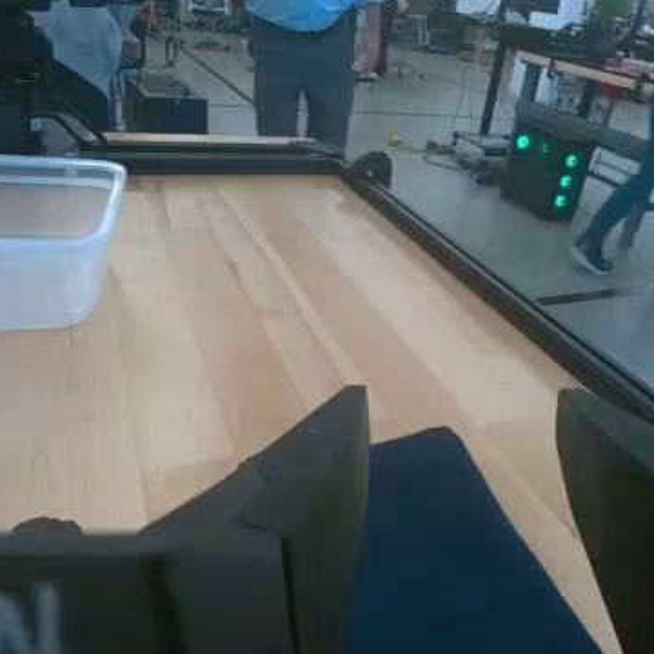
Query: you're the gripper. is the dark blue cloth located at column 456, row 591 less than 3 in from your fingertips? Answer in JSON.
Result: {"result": false}
